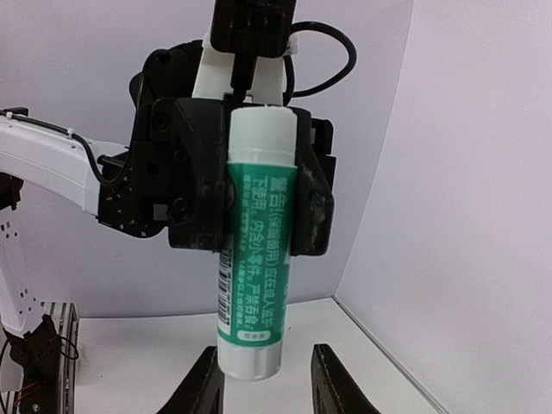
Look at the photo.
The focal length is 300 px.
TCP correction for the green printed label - Left by 0.3 cm, then up by 4.2 cm
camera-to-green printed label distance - 7.1 cm
